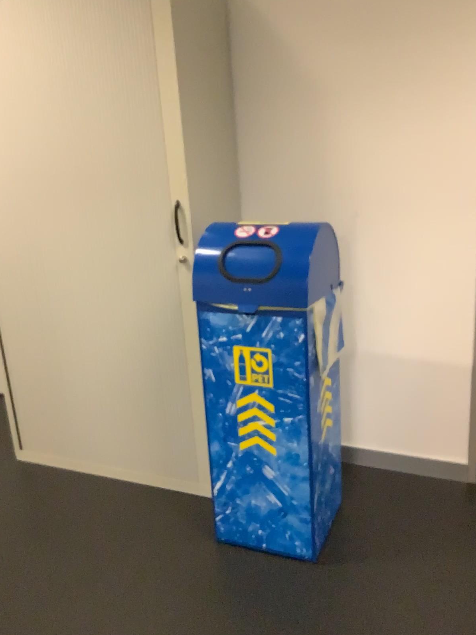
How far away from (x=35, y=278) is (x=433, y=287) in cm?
154

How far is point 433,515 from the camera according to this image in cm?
233

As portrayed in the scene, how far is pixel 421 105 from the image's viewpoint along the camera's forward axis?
7.13 feet

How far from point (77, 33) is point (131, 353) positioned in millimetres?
1146

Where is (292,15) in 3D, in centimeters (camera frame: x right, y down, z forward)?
(19, -106, 224)

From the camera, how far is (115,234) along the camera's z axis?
2323mm

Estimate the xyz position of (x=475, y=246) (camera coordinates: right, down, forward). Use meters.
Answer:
(0.83, -0.25, 2.25)

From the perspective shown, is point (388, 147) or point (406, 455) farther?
point (406, 455)

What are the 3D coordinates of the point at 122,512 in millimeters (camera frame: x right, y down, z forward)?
(-440, 739, 2451)

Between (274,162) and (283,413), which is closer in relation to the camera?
(283,413)

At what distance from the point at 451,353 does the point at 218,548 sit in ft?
3.63

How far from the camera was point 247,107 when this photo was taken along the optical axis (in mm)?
2411

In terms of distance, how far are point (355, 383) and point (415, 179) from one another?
837mm

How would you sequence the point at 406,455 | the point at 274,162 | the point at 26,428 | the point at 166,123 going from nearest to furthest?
the point at 166,123, the point at 274,162, the point at 406,455, the point at 26,428

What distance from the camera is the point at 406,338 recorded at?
245 cm

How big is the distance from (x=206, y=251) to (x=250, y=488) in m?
0.80

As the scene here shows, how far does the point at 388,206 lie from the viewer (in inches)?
91.5

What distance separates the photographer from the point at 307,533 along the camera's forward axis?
83.5 inches

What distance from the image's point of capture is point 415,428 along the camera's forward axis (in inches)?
101

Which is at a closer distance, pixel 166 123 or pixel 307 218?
pixel 166 123

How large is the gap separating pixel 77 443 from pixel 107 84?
1.48m

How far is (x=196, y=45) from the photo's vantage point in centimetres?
216

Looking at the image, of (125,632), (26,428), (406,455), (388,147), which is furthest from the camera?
(26,428)
